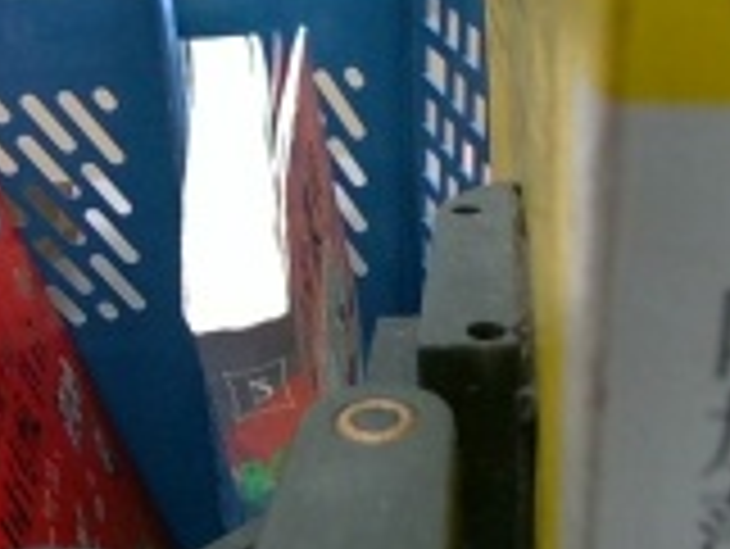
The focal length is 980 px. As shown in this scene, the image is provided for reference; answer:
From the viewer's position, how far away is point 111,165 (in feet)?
1.117

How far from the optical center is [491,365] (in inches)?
3.19

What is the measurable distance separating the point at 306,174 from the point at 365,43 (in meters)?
0.092

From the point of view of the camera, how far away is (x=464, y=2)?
0.280 metres

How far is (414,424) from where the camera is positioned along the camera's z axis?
74 mm

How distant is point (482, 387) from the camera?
0.082m

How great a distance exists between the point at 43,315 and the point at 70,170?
4.8cm

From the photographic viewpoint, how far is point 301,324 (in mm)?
191

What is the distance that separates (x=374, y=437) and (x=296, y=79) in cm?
20.9

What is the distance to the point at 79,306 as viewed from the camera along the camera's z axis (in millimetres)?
363

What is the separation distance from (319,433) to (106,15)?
269 millimetres

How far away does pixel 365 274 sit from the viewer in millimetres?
383

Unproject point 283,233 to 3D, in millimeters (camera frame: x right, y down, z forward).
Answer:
(-15, -8, 193)

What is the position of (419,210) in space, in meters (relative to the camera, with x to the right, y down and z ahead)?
(0.021, -0.024, 0.364)

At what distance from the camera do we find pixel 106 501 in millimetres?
340

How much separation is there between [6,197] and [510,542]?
287 millimetres

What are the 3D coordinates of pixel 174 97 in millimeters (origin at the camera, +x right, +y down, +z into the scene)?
(-45, -44, 246)
